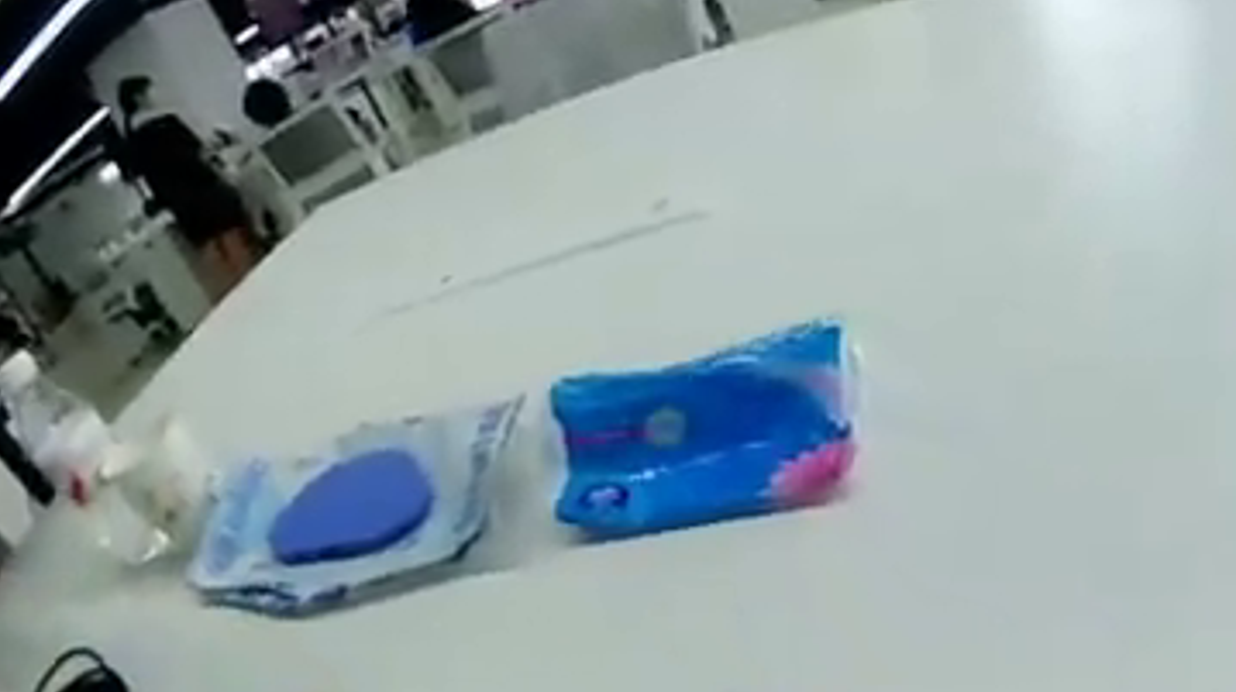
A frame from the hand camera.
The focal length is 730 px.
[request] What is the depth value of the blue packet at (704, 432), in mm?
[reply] 307 millimetres
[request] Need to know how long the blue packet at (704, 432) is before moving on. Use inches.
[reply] 5.1 inches
